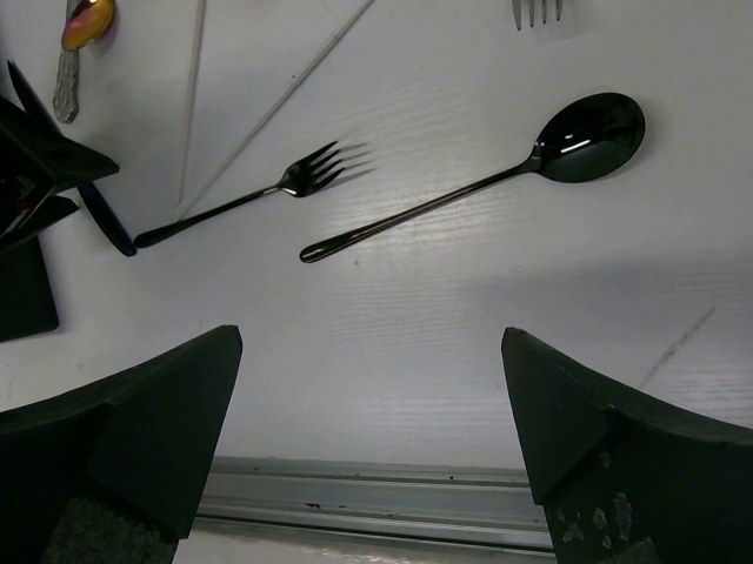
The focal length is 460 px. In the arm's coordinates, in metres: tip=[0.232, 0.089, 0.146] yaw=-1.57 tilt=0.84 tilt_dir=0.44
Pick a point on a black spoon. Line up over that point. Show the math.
Black spoon: at (594, 135)
Spot straight below the gripper: (475, 285)
Error right in the image ≈ 0.060 m
Error up in the image ≈ 0.077 m
Image right, in the arm's axes = (cos(yaw), sin(yaw)) = (cos(-1.57), sin(-1.57)) = (0.001, -1.000)
Image up, in the arm's axes = (-sin(yaw), cos(yaw)) = (1.000, 0.001)
Move = error right × image right + error up × image up = 0.060 × (0.001, -1.000) + 0.077 × (1.000, 0.001) = (0.077, -0.060) m
Goal = tip + move = (0.232, 0.089) + (0.077, -0.060) = (0.309, 0.029) m
Distance to move = √(0.077² + (-0.060)²) = 0.098 m
Lined up to begin with (within 0.02 m)? 0.098 ≥ 0.02, so no
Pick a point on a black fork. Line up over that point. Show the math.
Black fork: at (310, 175)
Spot straight below the gripper: (475, 285)
Error right in the image ≈ -0.108 m
Error up in the image ≈ 0.065 m
Image right, in the arm's axes = (cos(yaw), sin(yaw)) = (cos(-1.57), sin(-1.57)) = (0.001, -1.000)
Image up, in the arm's axes = (-sin(yaw), cos(yaw)) = (1.000, 0.001)
Move = error right × image right + error up × image up = -0.108 × (0.001, -1.000) + 0.065 × (1.000, 0.001) = (0.065, 0.108) m
Goal = tip + move = (0.232, 0.089) + (0.065, 0.108) = (0.297, 0.197) m
Distance to move = √(0.065² + 0.108²) = 0.126 m
Lined up to begin with (within 0.02 m)? 0.126 ≥ 0.02, so no
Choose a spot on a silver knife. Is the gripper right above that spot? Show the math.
Silver knife: at (66, 88)
Spot straight below the gripper: (475, 285)
Error right in the image ≈ -0.343 m
Error up in the image ≈ 0.144 m
Image right, in the arm's axes = (cos(yaw), sin(yaw)) = (cos(-1.57), sin(-1.57)) = (0.001, -1.000)
Image up, in the arm's axes = (-sin(yaw), cos(yaw)) = (1.000, 0.001)
Move = error right × image right + error up × image up = -0.343 × (0.001, -1.000) + 0.144 × (1.000, 0.001) = (0.144, 0.343) m
Goal = tip + move = (0.232, 0.089) + (0.144, 0.343) = (0.376, 0.432) m
Distance to move = √(0.144² + 0.343²) = 0.372 m
Lined up (within 0.02 m)? 0.372 ≥ 0.02, so no
